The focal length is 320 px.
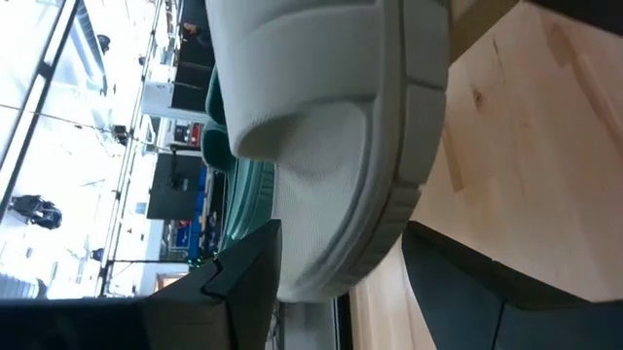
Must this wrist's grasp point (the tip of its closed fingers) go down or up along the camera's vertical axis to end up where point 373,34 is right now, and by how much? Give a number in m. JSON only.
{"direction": "up", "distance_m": 0.055}

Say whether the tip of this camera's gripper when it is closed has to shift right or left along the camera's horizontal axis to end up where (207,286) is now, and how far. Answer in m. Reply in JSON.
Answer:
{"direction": "left", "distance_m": 0.031}

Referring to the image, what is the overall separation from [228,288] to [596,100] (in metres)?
0.244

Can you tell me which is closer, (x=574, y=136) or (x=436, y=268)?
(x=436, y=268)

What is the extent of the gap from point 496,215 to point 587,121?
0.087 meters

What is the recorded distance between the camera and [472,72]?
0.955 feet

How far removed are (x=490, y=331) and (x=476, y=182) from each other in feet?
0.771

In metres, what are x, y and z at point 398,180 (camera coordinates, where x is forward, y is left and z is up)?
(0.085, -0.023, -0.001)

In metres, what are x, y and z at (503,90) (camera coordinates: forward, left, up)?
(0.257, -0.155, 0.072)

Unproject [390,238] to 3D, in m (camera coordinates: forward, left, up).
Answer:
(0.093, -0.023, -0.018)

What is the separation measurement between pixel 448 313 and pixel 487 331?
1.4 centimetres

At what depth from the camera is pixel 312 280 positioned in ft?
0.344

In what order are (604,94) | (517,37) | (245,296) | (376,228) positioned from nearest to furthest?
(245,296) < (376,228) < (604,94) < (517,37)

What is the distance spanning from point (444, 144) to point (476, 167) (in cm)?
4.9

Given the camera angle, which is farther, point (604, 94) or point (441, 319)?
point (604, 94)

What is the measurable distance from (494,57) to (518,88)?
42 millimetres

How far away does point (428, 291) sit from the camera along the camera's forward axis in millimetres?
86

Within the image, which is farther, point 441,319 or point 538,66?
point 538,66

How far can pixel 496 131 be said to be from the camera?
0.258 meters

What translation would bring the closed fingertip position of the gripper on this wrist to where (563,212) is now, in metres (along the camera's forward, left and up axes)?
(0.094, -0.152, -0.003)

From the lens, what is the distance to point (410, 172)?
0.085m

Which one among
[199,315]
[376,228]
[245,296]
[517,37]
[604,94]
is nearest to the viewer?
[199,315]

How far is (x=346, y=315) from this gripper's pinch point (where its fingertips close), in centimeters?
40.9

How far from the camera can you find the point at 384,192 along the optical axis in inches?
3.35

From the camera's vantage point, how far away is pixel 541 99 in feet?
0.744

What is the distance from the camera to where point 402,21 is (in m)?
0.078

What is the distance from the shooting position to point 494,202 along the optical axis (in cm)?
25.1
